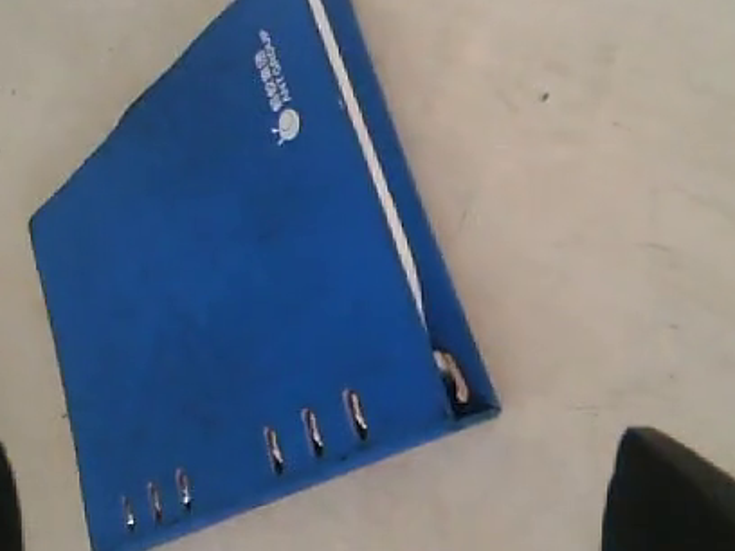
depth to pixel (x=409, y=29) (inches)	10.5
which nearer pixel (x=391, y=299) or pixel (x=116, y=526)	pixel (x=391, y=299)
camera depth of pixel (x=519, y=483) (inches)	9.5
distance pixel (x=116, y=526) to pixel (x=325, y=227) (inches)	6.2
more remote of pixel (x=575, y=144) and pixel (x=283, y=132)	pixel (x=283, y=132)
range to pixel (x=325, y=227) (inches)	10.2
pixel (x=519, y=483) to pixel (x=409, y=29) dist (inches)	5.3
direct distance pixel (x=391, y=299)–pixel (x=283, y=132) (inches)	2.6
